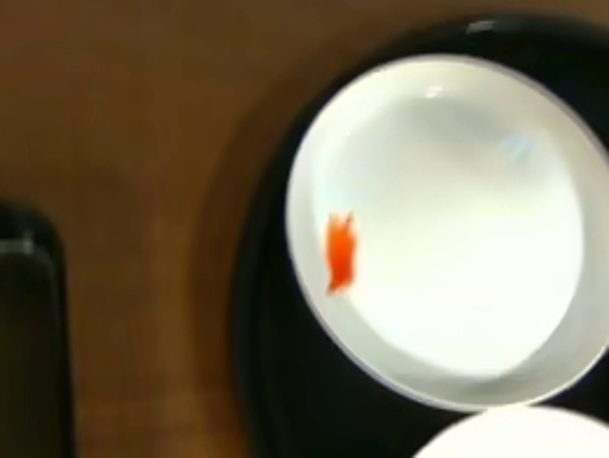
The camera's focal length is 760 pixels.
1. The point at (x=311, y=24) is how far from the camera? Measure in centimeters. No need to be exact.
44 centimeters
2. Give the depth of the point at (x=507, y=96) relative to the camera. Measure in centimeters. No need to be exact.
42 centimeters
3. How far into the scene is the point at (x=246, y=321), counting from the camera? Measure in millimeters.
362 millimeters
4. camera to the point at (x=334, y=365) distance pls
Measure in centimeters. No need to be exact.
37 centimeters
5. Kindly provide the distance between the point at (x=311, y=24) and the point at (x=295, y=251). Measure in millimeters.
150 millimeters
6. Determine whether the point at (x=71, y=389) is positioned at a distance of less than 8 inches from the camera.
No
